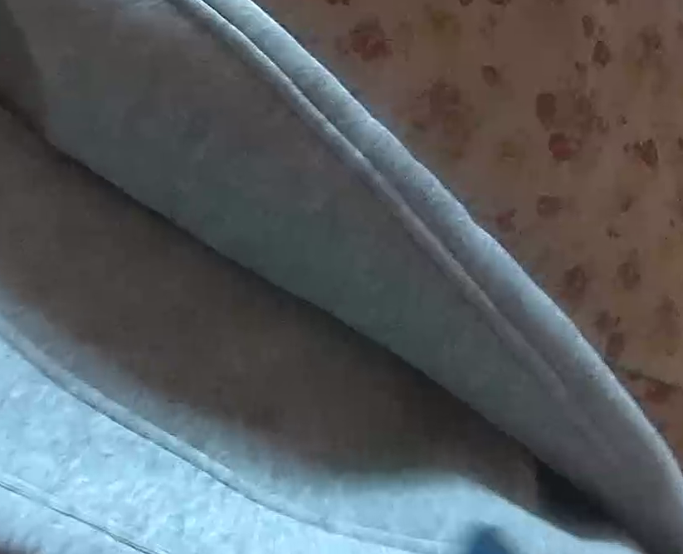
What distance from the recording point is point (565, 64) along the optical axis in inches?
13.18

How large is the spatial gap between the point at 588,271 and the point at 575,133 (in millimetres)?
102

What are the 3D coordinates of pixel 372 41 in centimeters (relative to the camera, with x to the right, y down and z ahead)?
(2.4, -15.5, 31.0)

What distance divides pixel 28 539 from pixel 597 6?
0.456 metres

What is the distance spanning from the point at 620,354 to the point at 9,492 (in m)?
0.414

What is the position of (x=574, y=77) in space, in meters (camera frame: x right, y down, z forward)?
(0.177, -0.157, 0.338)

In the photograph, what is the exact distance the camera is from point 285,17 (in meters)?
0.299

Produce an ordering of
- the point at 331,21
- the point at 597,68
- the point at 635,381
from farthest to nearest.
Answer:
the point at 635,381
the point at 597,68
the point at 331,21

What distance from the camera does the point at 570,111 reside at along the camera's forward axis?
0.341 metres

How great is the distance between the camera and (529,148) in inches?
13.27

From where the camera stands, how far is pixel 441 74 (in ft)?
1.050

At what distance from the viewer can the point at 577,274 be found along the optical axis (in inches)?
13.94

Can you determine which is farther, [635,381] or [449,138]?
[635,381]

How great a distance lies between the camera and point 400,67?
1.034 feet

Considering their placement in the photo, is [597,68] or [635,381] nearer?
[597,68]

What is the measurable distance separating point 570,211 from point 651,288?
0.356 ft

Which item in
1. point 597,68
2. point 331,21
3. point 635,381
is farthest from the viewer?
point 635,381

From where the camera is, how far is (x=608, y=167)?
1.161ft

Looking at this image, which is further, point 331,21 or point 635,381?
point 635,381

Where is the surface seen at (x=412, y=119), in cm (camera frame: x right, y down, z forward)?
(4.8, -10.4, 32.0)

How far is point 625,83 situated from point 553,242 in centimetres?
15.6

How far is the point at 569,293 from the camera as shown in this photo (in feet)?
1.162

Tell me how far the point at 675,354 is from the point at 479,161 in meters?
0.252
